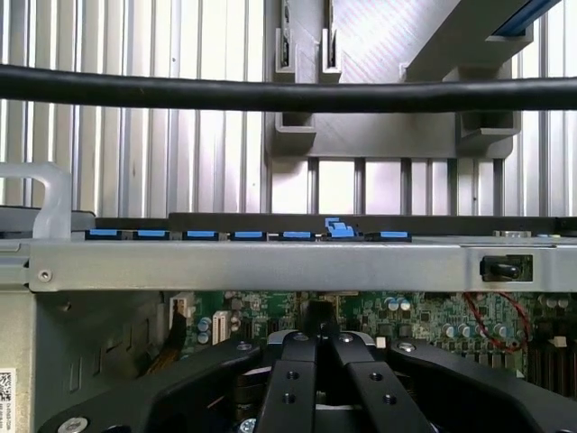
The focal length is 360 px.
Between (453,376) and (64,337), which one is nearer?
(453,376)

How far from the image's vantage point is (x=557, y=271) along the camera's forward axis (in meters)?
0.128

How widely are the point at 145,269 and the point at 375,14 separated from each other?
28.5cm

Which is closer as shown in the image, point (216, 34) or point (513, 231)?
point (513, 231)

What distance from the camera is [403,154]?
297 millimetres

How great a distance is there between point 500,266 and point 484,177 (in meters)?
0.210

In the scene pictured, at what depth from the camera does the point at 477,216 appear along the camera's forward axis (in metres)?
0.283

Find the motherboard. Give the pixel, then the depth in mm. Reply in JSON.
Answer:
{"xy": [424, 316], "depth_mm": 277}

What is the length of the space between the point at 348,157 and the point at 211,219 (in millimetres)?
124

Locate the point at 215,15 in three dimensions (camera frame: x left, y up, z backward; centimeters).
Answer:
(6.2, 17.5, -30.1)

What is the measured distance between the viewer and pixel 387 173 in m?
0.301

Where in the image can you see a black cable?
[288,95]

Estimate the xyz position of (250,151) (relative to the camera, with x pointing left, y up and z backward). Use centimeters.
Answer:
(3.2, 5.8, -29.9)

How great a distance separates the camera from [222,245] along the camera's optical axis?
125 millimetres

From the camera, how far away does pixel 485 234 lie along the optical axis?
0.282 m

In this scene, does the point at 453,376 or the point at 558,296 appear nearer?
the point at 453,376

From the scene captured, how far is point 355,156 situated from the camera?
296 millimetres

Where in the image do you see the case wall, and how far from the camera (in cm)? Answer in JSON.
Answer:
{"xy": [271, 265], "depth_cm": 12.5}

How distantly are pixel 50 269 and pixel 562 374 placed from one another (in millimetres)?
350

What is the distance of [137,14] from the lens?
0.299 meters
